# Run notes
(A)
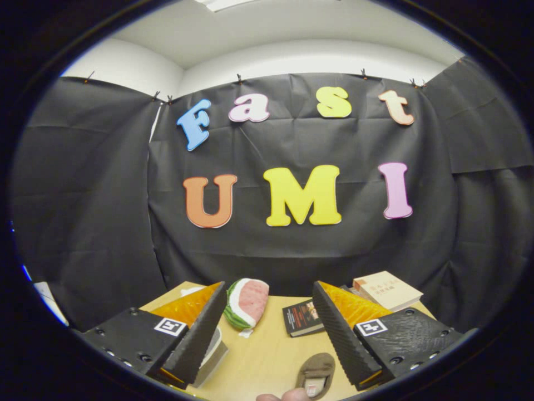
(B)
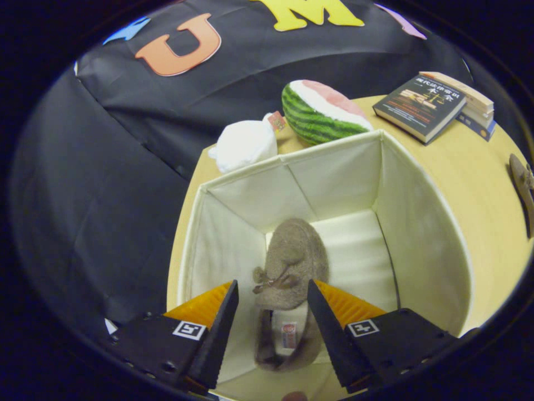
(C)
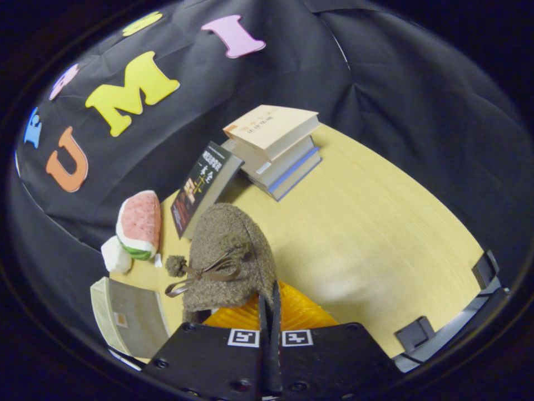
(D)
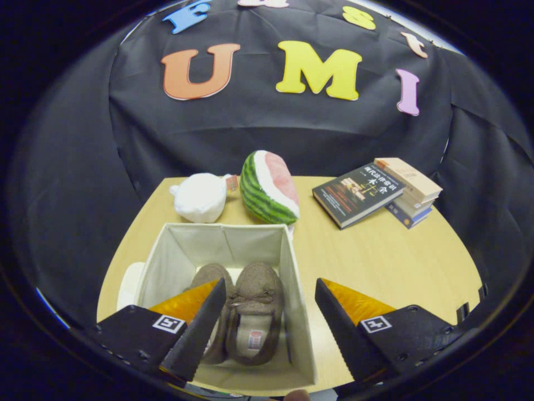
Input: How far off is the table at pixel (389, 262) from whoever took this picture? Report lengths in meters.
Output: 0.352 m
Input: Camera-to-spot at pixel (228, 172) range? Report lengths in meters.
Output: 0.769 m
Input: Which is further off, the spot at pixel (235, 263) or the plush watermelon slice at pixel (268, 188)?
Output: the plush watermelon slice at pixel (268, 188)
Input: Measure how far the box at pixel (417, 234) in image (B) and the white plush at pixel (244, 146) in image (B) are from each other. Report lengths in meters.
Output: 0.321 m
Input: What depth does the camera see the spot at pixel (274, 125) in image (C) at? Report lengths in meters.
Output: 0.392 m
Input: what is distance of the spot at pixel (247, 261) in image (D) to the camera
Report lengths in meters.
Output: 0.331 m
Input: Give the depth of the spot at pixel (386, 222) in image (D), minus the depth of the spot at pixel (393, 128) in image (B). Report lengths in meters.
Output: 0.161 m
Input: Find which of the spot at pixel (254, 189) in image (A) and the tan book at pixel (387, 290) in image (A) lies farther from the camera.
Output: the spot at pixel (254, 189) in image (A)
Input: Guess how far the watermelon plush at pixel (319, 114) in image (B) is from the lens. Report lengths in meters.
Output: 0.270 m
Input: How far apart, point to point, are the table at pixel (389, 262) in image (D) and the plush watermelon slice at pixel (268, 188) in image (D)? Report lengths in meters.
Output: 0.381 m
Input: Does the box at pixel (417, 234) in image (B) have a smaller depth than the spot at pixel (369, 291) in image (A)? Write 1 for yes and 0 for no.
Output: 1
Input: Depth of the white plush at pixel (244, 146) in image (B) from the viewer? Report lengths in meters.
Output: 0.334 m
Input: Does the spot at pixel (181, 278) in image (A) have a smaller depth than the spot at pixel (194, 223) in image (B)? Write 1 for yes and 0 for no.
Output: 0
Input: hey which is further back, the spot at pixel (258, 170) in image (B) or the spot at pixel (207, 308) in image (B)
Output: the spot at pixel (258, 170) in image (B)
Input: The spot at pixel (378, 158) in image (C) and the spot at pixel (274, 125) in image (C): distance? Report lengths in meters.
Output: 0.274 m
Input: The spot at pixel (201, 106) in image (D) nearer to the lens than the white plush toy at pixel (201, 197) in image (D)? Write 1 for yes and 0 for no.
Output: 0
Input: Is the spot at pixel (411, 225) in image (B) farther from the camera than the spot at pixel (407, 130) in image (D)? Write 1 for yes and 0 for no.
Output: 0
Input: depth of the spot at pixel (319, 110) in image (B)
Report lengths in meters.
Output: 0.267 m
